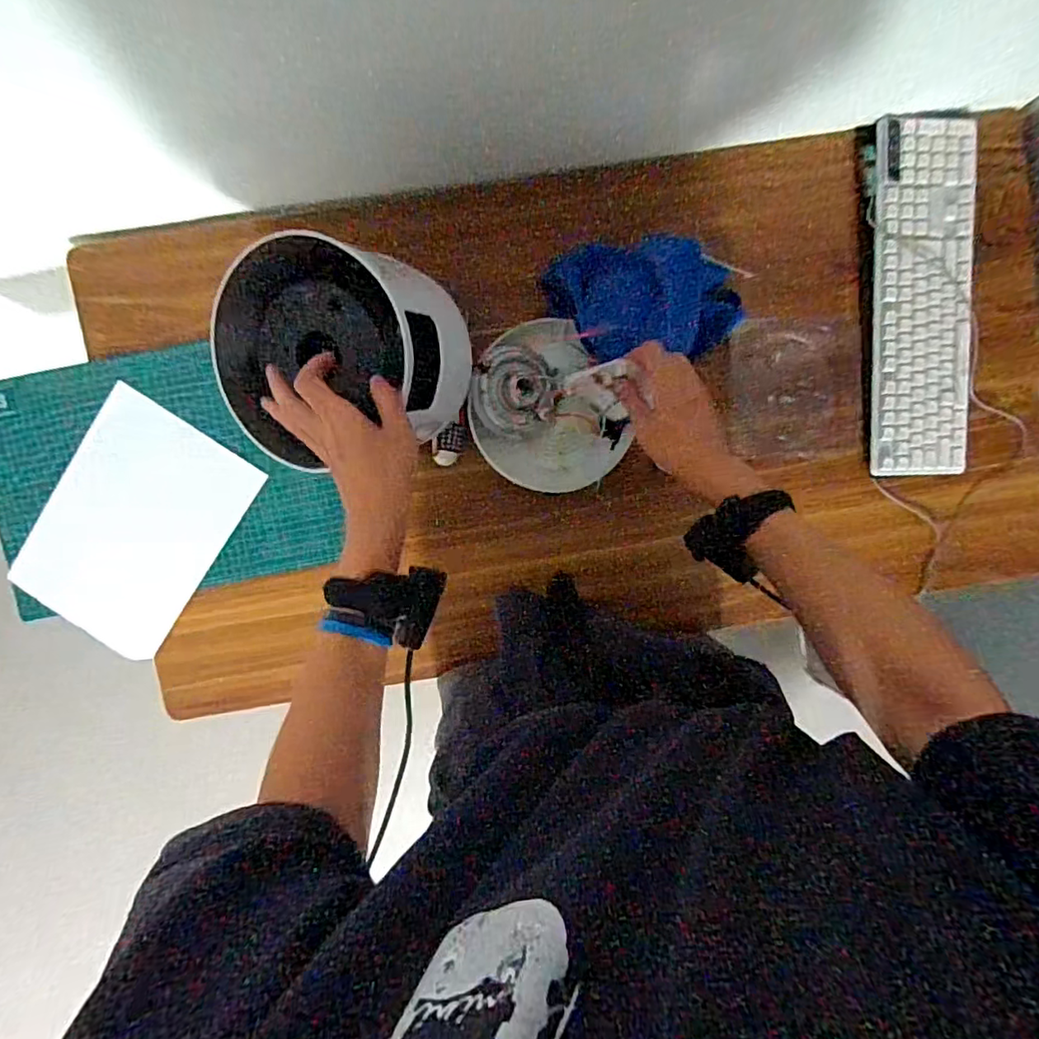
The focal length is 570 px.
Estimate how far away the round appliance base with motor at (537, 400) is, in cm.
68.3
